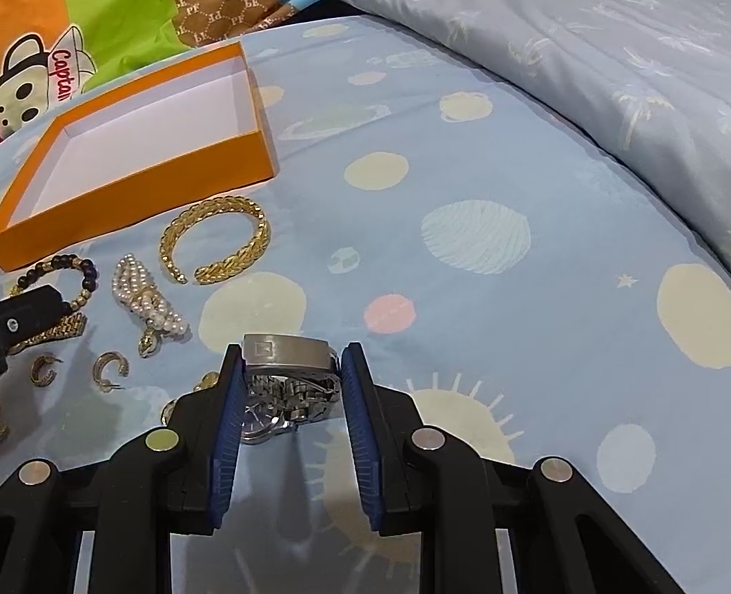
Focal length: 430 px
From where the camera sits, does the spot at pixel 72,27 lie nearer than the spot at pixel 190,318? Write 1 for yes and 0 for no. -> 0
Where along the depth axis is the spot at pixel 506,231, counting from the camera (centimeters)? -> 18.4
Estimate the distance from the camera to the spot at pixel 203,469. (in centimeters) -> 6.9
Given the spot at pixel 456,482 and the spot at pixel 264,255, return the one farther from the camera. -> spot at pixel 264,255
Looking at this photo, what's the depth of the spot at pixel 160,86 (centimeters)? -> 34.0
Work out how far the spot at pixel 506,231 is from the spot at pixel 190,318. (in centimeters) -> 14.6
